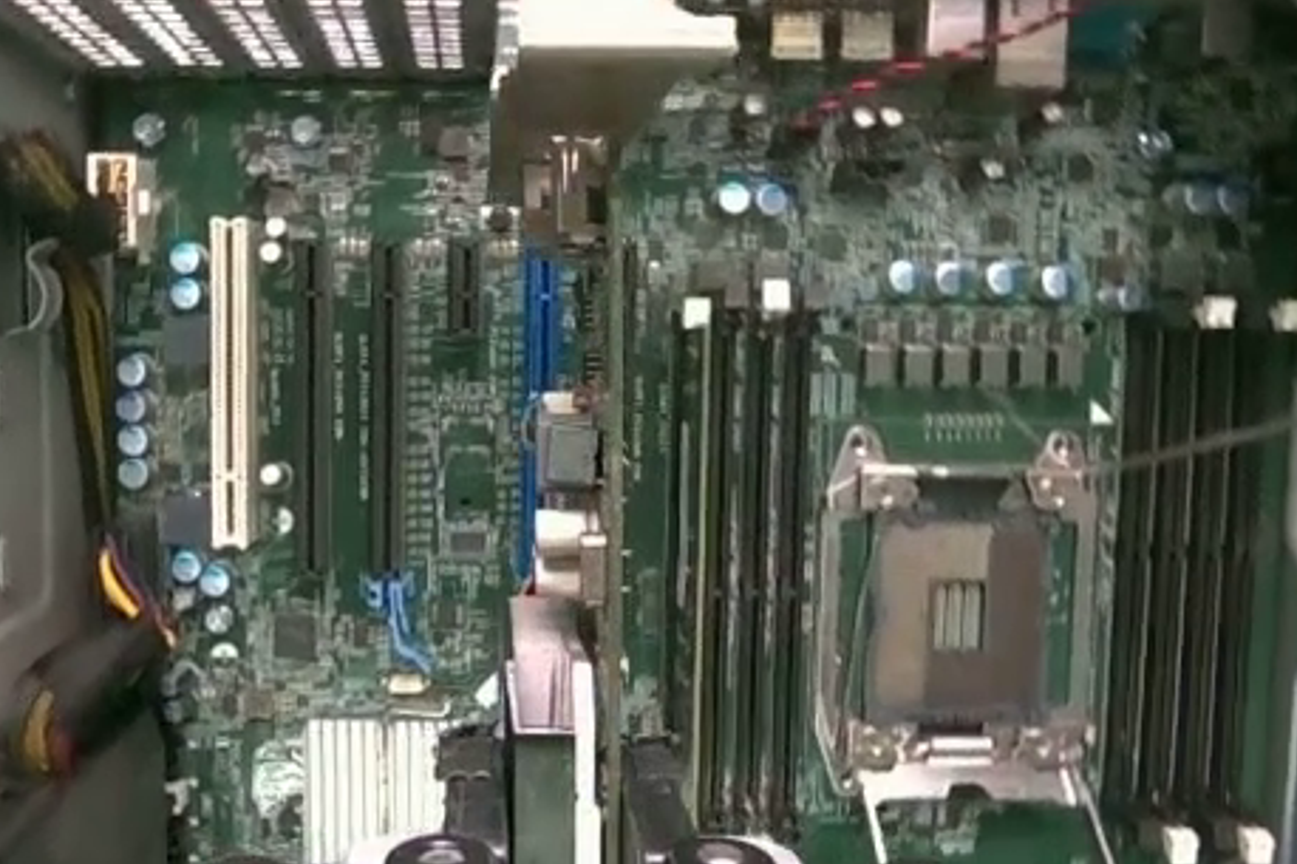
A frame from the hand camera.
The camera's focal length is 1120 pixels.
Q1. I need the width of the processor socket. Measure in cm. No need to be exact. Say it as you would aloud.
A1. eight centimetres

Q2. please estimate depth for the processor socket
Measure in cm. No need to be exact. Say it as you would aloud.
A2. thirty-one centimetres

